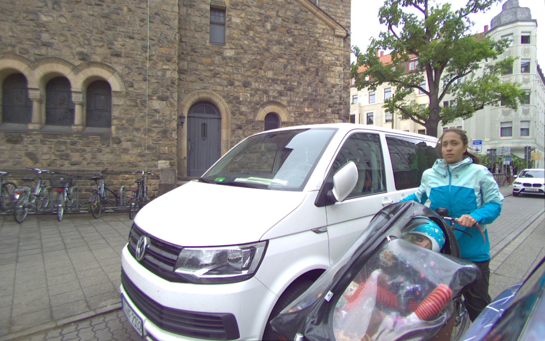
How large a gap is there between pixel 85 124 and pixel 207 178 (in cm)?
763

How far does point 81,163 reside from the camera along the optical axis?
8.20m

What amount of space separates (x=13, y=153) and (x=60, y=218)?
118 inches

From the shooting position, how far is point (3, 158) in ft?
25.2

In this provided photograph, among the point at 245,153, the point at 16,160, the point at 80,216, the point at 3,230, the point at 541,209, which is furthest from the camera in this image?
the point at 541,209

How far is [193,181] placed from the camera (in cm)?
324

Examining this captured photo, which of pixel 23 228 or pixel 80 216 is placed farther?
pixel 80 216

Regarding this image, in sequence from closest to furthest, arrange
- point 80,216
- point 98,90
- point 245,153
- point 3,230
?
point 245,153, point 3,230, point 80,216, point 98,90

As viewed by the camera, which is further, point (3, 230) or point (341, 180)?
point (3, 230)

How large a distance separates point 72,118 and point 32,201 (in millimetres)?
2801

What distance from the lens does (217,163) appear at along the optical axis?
132 inches

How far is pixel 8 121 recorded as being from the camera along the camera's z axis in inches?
316

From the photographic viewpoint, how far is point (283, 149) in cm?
402

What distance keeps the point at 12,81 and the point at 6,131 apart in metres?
1.51

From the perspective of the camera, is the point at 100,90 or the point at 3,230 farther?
the point at 100,90

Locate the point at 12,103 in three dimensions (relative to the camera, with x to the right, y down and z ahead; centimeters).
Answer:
(-732, -176, 804)

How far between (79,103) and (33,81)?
1194 millimetres

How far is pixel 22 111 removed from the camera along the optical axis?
26.6 ft

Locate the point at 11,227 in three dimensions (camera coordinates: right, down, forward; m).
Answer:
(-5.40, 1.21, 5.93)

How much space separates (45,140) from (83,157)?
1.03 m

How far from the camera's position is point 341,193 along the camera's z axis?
316 centimetres

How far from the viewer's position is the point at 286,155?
160 inches

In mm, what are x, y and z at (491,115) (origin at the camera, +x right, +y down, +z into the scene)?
(28277, -6338, 35835)
